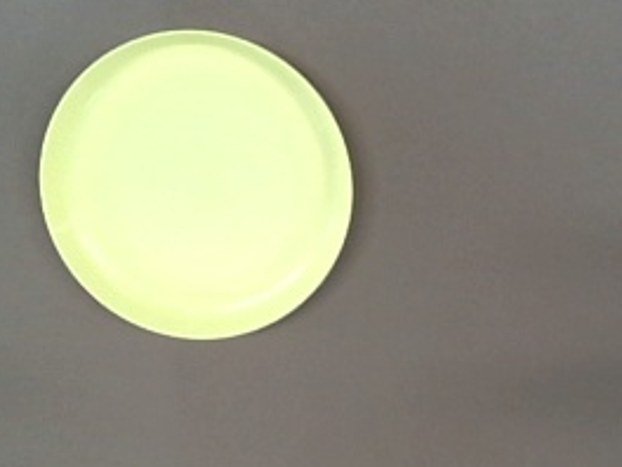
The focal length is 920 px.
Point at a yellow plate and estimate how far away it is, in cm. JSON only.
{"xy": [194, 161], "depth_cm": 54.6}
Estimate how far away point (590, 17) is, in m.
0.525
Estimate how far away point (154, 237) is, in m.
0.559
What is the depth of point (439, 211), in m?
0.559
